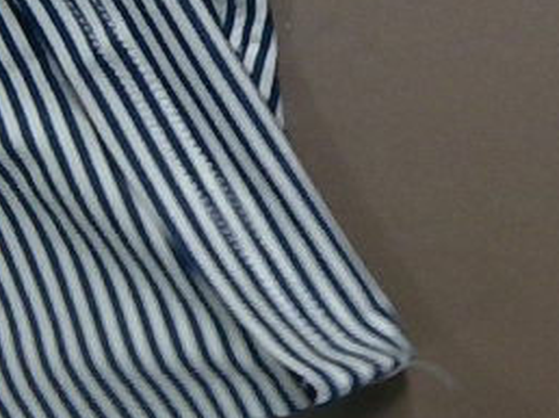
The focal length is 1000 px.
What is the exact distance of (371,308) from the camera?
27.4 centimetres

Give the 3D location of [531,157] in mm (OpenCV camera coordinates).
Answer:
(68, -14, 268)

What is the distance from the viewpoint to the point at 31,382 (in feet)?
0.999

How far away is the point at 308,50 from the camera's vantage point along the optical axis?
0.912ft

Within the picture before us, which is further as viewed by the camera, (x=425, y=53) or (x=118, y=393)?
(x=118, y=393)

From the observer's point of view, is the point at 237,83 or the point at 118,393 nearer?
the point at 237,83

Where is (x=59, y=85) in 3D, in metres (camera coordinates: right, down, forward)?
(-0.063, -0.036, 0.289)

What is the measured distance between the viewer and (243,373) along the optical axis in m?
0.287

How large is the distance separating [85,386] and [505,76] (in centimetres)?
15.0

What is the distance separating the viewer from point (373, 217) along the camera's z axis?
0.915ft

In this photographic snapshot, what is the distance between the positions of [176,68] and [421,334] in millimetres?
100

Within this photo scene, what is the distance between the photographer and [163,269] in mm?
288

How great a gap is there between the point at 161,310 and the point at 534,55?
12.6cm

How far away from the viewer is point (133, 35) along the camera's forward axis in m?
0.277

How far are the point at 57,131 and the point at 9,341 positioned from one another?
65mm

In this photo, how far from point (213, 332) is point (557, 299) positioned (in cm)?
9.5

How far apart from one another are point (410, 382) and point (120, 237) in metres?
0.091

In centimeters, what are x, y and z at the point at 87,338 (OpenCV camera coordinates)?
(-5.5, 3.7, 29.8)

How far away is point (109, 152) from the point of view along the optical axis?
28.6cm

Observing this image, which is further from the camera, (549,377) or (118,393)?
(118,393)

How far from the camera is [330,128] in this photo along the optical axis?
279 mm
